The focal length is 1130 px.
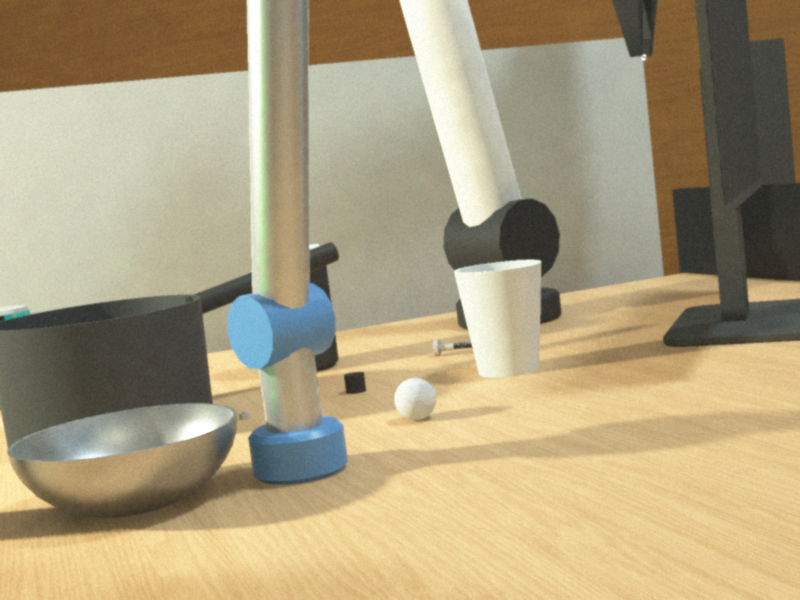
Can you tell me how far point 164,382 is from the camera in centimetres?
101.3

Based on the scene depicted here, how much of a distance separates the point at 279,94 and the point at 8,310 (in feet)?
2.118

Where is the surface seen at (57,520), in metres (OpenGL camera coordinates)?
(-0.239, -0.154, -0.789)

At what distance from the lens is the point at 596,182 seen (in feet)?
5.936

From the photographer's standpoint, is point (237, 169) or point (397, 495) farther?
point (237, 169)

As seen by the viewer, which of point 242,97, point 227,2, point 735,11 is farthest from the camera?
point 227,2

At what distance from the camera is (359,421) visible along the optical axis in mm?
988

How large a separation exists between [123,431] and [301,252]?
0.703 ft

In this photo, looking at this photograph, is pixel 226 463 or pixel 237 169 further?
pixel 237 169

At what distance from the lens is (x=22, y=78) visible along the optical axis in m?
4.700

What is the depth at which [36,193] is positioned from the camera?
152.1 cm

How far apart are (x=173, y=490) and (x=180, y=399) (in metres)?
0.274

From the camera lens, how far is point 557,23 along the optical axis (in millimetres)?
3813

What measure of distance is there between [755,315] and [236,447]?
60.4 cm

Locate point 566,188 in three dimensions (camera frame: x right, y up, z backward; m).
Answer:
(0.264, 0.177, -1.792)

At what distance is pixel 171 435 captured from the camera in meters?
0.877

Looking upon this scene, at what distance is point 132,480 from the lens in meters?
0.736
